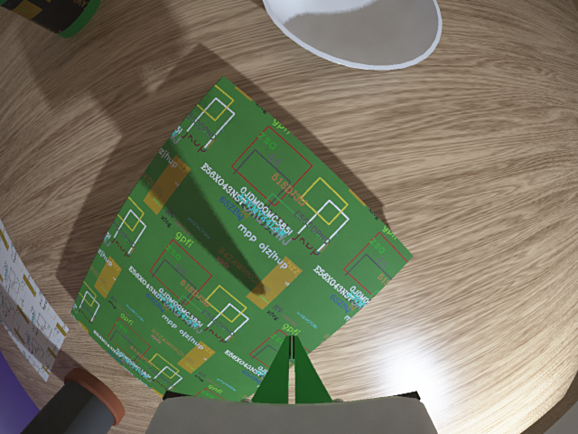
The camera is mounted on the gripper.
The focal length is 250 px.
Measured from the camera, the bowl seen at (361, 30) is 13.8 cm away.
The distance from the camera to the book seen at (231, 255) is 14.8 cm.
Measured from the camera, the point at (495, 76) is 14.3 cm away.
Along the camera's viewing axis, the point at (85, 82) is 14.5 cm out.
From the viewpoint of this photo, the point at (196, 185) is 14.2 cm away.
